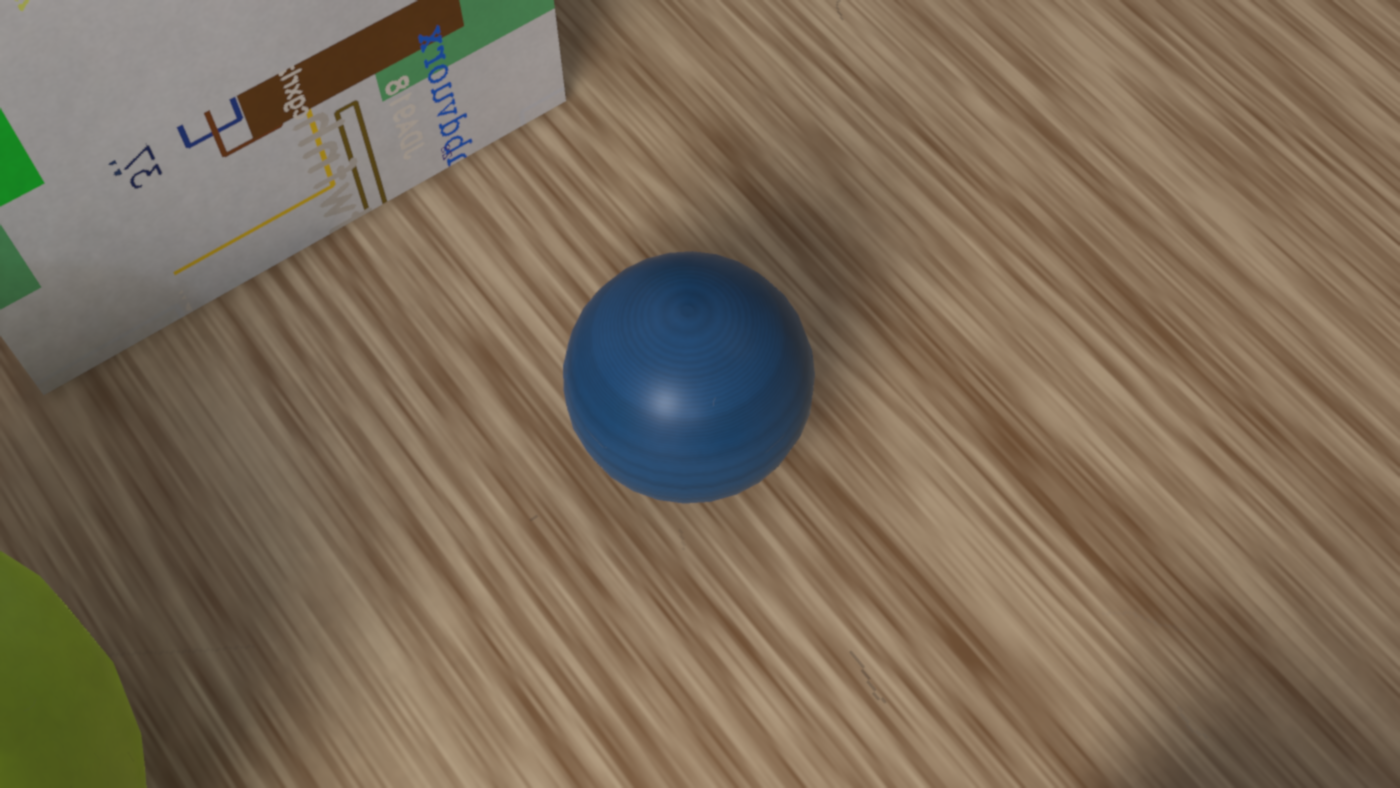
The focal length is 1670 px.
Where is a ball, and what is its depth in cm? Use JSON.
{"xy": [688, 377], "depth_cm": 20.7}
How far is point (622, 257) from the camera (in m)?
0.253
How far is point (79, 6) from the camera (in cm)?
19.5
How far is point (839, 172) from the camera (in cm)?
26.1
